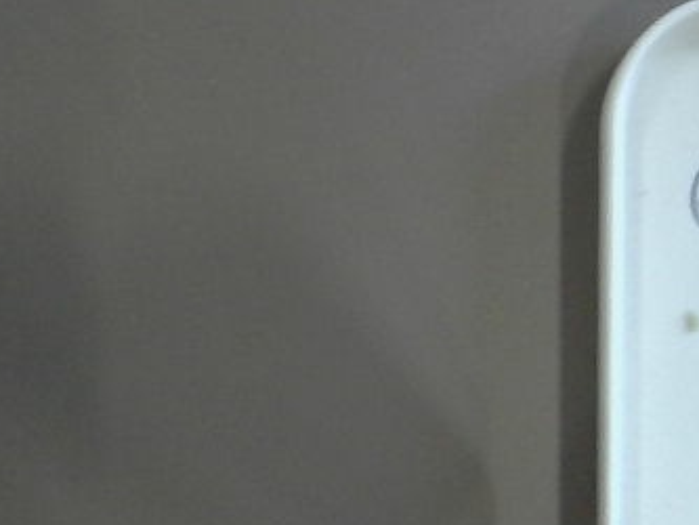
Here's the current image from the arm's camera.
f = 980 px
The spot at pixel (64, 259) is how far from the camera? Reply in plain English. The camera is separated from the spot at pixel (64, 259) by 24.2 centimetres.
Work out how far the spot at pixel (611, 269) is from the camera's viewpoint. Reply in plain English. In this image, the depth of the spot at pixel (611, 269) is roughly 25.7 centimetres.
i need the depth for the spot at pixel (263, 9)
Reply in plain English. By my estimate, the spot at pixel (263, 9) is 24.8 centimetres from the camera.
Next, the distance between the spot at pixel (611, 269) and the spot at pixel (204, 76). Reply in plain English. The spot at pixel (611, 269) and the spot at pixel (204, 76) are 11.6 centimetres apart.
